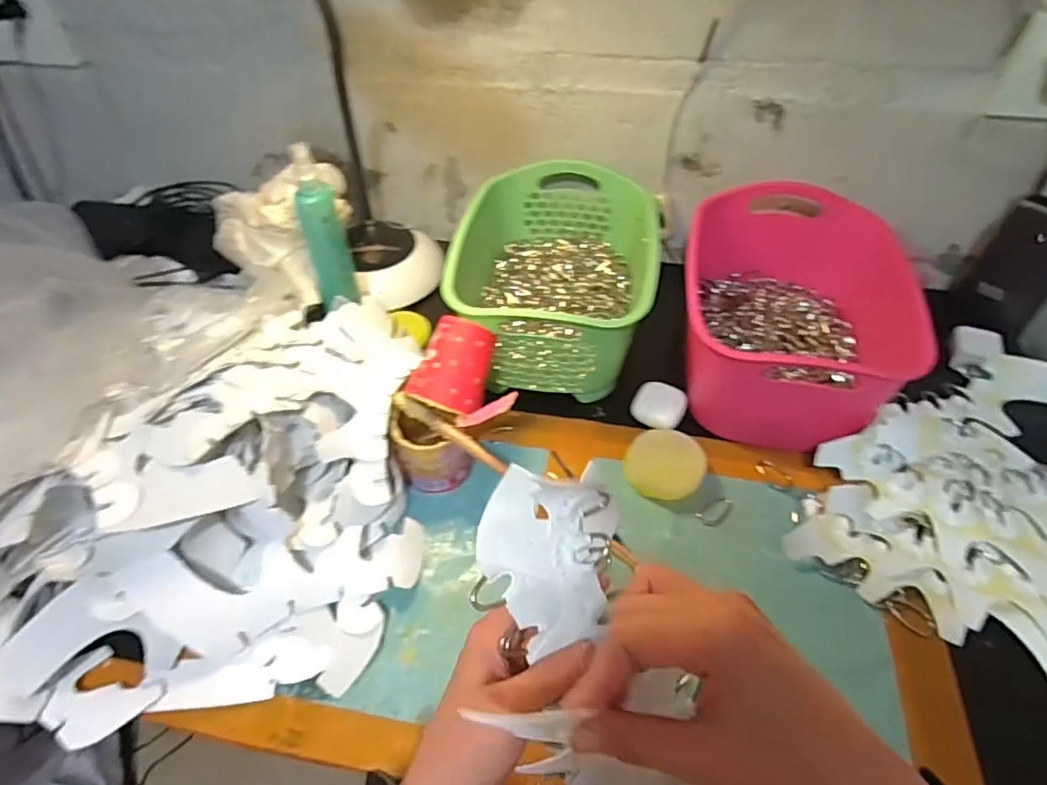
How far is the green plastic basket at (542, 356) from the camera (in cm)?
62.1
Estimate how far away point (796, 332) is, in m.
0.54
